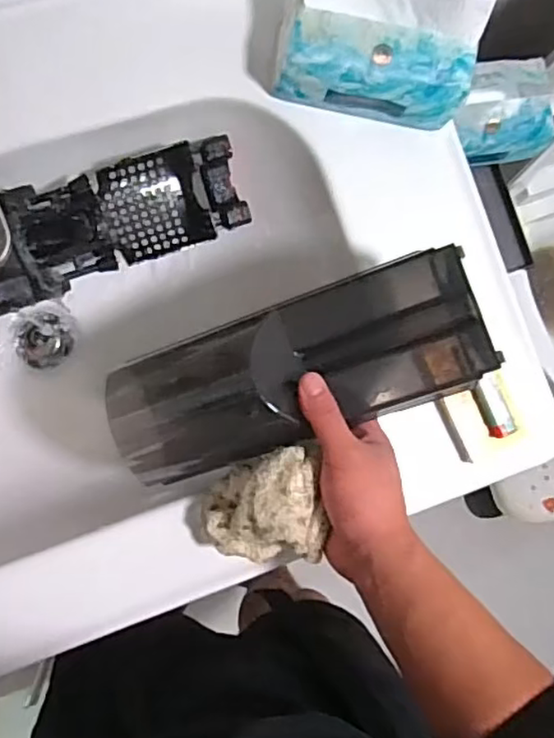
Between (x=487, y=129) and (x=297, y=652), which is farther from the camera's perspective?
(x=487, y=129)

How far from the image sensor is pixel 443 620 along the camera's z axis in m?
0.388

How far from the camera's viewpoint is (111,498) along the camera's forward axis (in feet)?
2.017

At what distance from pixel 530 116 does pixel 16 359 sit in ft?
1.848

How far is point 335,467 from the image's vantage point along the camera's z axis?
432 mm

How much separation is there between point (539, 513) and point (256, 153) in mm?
1078

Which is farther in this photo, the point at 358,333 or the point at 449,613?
the point at 358,333

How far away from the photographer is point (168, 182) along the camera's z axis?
1.877 ft

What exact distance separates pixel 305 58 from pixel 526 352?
0.992ft

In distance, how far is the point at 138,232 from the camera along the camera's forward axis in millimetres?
567

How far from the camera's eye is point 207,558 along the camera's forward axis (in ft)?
1.638

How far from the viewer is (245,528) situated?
1.498 feet

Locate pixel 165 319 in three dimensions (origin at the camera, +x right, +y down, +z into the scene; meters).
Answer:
(-0.116, -0.051, 0.645)

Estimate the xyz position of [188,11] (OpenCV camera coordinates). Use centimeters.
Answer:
(-7.5, -30.0, 52.6)

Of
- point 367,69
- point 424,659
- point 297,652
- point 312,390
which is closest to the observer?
point 424,659

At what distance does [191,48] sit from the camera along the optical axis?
1.763 ft

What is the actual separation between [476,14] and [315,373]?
300 mm

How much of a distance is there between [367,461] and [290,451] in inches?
2.05

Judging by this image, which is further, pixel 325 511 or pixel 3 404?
pixel 3 404

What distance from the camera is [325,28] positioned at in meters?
0.487

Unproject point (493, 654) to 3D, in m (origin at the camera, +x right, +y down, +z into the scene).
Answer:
(0.120, 0.161, 0.376)

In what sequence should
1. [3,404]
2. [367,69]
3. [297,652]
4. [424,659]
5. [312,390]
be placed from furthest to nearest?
1. [3,404]
2. [297,652]
3. [367,69]
4. [312,390]
5. [424,659]

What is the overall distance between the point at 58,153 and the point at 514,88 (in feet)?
1.617
